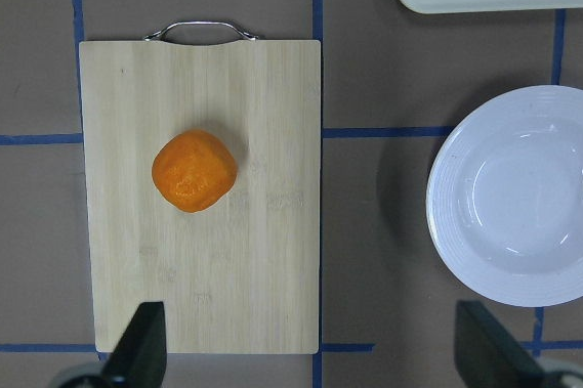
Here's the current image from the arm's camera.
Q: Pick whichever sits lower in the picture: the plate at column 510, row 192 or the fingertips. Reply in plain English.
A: In the picture, the fingertips appear lower than the plate at column 510, row 192.
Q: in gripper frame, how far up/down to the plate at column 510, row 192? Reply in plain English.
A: It's 3.0 cm down.
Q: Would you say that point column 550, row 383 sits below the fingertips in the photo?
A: Yes.
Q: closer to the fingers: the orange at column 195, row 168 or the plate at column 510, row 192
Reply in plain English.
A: That would be the orange.
